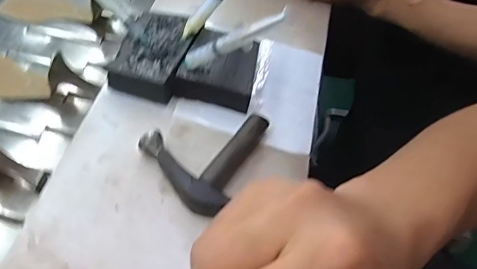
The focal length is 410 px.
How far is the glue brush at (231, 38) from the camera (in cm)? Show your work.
Edge pixels: (184, 65), (285, 18)
Real span parallel to the image plane ~ 11.2 cm
Span in pixels = sqrt((285 - 184)**2 + (65 - 18)**2) = 111 px
Depth = focal length * real span / span in pixels = 410 * 11.2 / 111 = 41.4 cm
